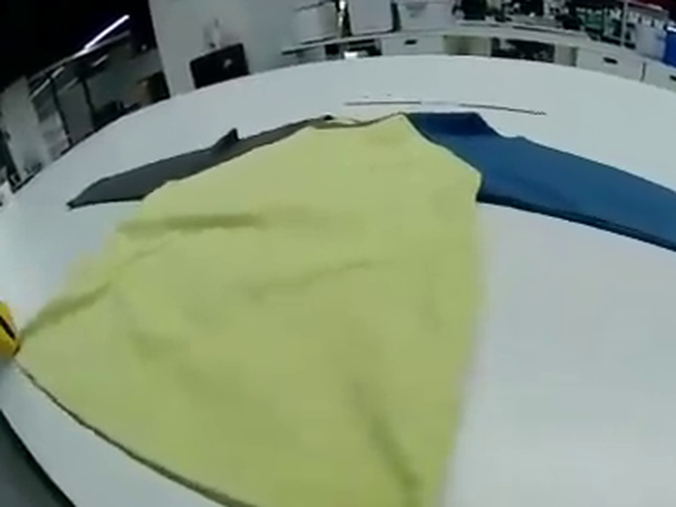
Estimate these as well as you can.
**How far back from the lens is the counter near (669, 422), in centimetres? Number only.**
11

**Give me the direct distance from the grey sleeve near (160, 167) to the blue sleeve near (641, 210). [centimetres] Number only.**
58

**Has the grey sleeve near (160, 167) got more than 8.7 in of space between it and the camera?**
Yes

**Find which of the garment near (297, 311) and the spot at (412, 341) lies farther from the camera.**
garment near (297, 311)

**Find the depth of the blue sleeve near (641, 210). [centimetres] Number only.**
23

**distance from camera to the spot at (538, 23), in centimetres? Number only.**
428

